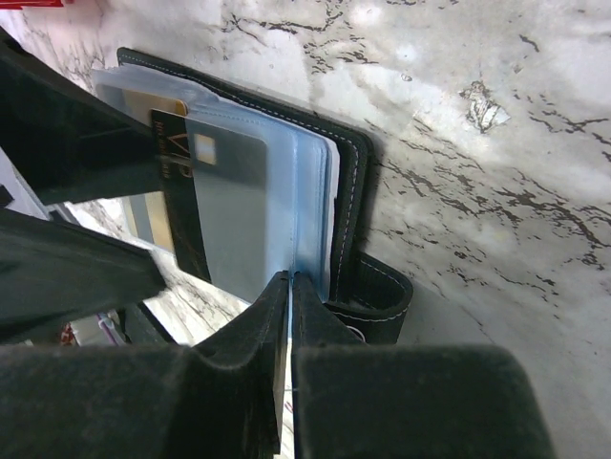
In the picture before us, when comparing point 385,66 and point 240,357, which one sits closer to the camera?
point 240,357

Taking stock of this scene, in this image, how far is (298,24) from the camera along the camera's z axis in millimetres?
113

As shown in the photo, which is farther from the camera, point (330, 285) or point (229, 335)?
point (330, 285)

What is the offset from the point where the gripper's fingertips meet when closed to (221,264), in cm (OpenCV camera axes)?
(-3.4, -0.5, 2.3)

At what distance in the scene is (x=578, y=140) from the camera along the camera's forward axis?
75mm

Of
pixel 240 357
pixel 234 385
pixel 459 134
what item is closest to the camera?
pixel 234 385

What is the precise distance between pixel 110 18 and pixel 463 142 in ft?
0.650

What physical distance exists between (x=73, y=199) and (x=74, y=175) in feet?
0.043

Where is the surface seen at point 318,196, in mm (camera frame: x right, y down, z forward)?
(3, -11, 120)

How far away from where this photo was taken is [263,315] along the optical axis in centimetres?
9.9

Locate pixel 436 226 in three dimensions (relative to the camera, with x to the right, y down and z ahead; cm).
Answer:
(3.6, -0.2, 10.6)

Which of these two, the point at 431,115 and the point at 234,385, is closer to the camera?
the point at 234,385

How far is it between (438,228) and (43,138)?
0.514 ft

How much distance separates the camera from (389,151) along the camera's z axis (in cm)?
10.7

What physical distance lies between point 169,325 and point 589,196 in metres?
0.322

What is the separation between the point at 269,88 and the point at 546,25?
8.5cm

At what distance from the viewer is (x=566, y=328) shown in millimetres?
91

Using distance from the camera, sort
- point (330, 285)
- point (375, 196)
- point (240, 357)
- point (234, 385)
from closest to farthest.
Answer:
point (234, 385) → point (240, 357) → point (375, 196) → point (330, 285)

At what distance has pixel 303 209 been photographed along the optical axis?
0.415ft

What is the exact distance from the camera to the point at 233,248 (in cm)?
16.1

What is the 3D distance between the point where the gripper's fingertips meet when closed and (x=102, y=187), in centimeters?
9.7

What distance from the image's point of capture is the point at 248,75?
5.36 inches

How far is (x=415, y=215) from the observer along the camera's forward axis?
4.30 inches

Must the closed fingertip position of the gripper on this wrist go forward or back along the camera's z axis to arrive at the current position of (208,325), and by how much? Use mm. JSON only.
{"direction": "forward", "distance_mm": 111}

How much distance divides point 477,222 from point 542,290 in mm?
22

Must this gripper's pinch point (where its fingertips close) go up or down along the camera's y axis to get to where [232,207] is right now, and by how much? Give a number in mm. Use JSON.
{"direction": "up", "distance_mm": 29}

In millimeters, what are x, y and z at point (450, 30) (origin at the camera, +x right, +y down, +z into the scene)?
(32, -46, 84)
